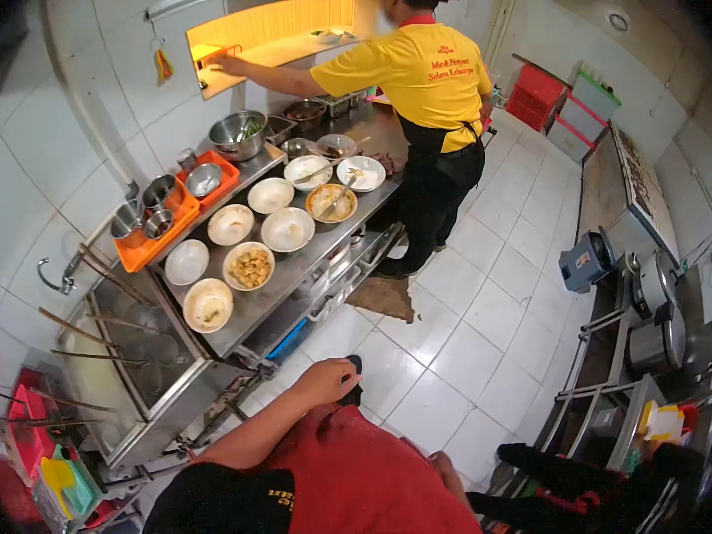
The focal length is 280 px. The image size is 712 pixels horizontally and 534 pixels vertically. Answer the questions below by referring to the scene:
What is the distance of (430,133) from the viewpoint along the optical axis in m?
0.814

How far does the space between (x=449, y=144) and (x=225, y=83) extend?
0.908 metres

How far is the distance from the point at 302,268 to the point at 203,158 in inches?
22.92

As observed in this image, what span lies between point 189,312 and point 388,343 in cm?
117.7

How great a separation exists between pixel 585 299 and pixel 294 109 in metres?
2.689

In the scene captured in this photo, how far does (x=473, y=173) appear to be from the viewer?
98.5 centimetres

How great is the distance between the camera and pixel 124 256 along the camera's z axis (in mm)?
643

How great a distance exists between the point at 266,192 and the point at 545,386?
214.2cm

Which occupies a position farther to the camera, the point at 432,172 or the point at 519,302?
the point at 519,302

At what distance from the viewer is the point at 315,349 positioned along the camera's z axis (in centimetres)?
149.6

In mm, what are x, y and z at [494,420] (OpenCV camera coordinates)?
(887, 976, 1386)

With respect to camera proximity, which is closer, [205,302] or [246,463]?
[246,463]

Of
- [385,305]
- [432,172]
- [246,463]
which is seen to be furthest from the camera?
[385,305]

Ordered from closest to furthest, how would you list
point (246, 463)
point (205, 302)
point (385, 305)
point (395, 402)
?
point (246, 463)
point (205, 302)
point (395, 402)
point (385, 305)

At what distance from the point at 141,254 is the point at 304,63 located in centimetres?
106.6

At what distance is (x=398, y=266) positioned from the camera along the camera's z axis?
5.437 feet

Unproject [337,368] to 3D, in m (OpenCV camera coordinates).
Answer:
(-0.036, 0.194, 0.498)

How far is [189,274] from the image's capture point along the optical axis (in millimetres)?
750

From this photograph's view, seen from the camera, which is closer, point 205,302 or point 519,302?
point 205,302

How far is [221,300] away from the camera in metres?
0.734

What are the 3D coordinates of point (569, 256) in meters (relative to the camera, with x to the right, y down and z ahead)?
(1.794, -0.093, 1.789)

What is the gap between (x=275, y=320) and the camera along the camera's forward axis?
1.011m

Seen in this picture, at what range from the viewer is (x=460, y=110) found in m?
0.709
